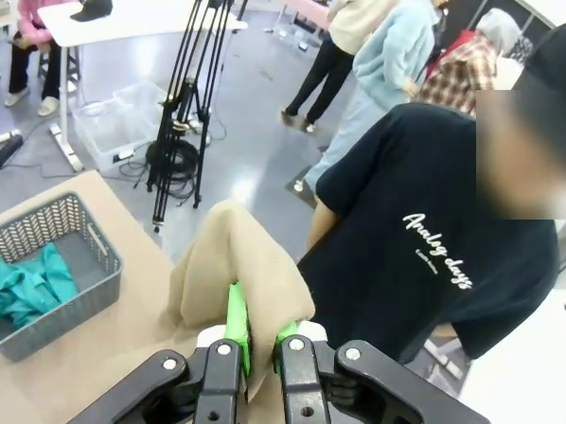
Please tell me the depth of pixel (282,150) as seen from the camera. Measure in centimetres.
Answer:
Maybe 268 cm.
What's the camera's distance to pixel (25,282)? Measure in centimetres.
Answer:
I'd estimate 49 cm.
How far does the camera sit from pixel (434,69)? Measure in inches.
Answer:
Depth: 73 in.
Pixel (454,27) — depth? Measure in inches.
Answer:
It's 214 in away.
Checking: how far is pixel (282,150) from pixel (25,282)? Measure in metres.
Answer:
They're about 2.33 m apart.
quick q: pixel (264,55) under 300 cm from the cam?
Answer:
no
